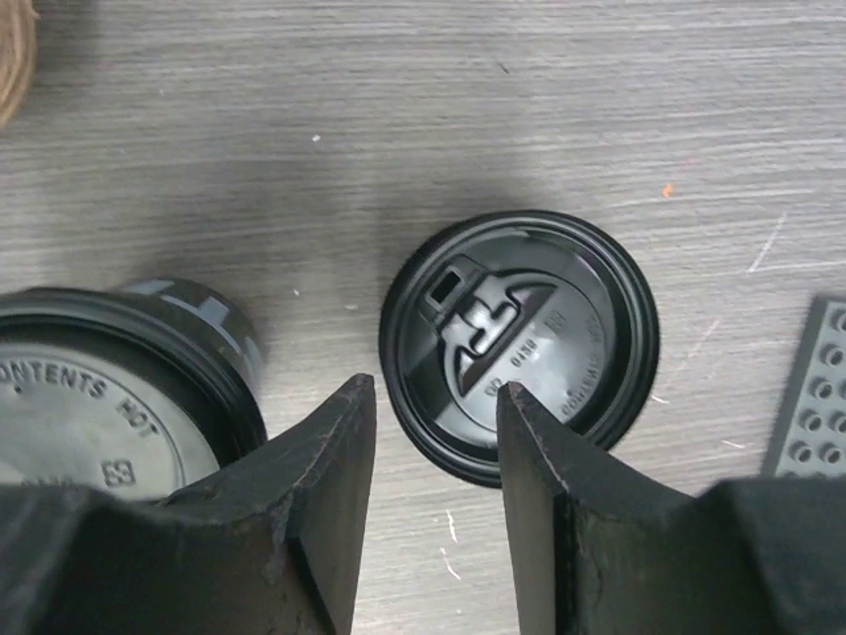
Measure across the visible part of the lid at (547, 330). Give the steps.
True size ≈ 9.0 cm
Edge pixels: (388, 386), (651, 295)
Size in pixels = √((651 - 388)² + (386 - 295)²) = 278 px
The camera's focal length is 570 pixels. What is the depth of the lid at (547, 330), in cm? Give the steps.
Distance = focal length · true size / size in pixels = 570 · 9.0 / 278 = 18.5 cm
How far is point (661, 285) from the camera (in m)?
0.243
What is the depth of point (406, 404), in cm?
18.8
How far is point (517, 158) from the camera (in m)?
0.219
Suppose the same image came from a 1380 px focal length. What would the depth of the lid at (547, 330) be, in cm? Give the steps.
Distance = focal length · true size / size in pixels = 1380 · 9.0 / 278 = 44.7 cm
